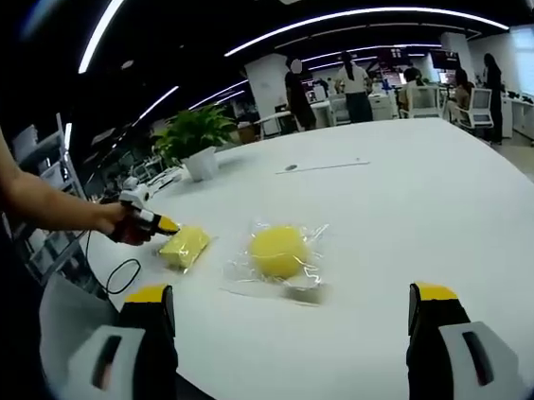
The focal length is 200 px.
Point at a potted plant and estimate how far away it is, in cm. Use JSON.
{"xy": [197, 135], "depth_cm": 73.5}
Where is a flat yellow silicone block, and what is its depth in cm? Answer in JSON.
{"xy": [186, 246], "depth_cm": 34.3}
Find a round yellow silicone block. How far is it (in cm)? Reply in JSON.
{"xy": [278, 250], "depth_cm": 25.5}
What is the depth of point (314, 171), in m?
0.555
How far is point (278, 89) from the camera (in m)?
4.620
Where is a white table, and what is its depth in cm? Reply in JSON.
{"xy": [413, 203], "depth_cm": 30.9}
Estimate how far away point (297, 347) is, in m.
0.166
